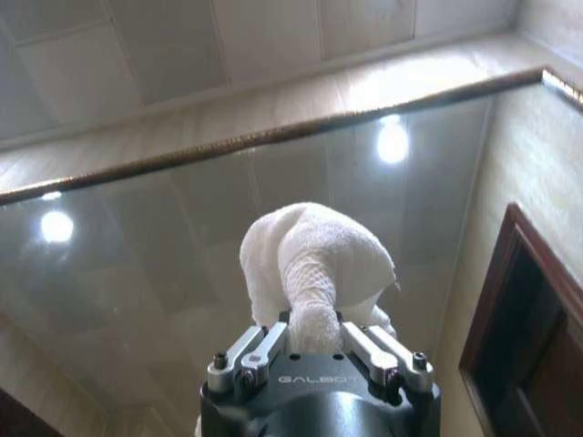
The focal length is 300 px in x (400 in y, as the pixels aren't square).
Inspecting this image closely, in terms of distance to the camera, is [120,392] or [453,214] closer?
[453,214]

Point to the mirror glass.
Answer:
[155, 247]

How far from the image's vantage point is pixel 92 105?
933 mm

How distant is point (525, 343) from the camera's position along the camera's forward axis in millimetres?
1150

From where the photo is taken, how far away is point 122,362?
1583mm

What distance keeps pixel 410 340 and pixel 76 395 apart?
75.08 inches

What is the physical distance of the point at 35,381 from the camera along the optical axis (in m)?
1.44

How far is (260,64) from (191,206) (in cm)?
48.5

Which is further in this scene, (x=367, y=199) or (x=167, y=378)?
(x=167, y=378)

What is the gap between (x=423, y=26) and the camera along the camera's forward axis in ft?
2.94

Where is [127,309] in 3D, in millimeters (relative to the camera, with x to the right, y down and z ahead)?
(-794, 303, 1383)

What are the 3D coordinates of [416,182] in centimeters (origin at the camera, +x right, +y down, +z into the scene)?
(48.0, -12.2, 117.6)

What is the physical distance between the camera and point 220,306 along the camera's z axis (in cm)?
142.6

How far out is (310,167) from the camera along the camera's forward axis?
110.0 cm

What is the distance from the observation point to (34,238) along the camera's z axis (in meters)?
1.15

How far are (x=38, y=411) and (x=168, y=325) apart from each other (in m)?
0.70

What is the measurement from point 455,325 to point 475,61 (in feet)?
3.59

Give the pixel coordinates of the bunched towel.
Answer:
(310, 260)

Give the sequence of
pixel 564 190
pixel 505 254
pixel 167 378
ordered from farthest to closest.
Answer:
pixel 167 378
pixel 505 254
pixel 564 190
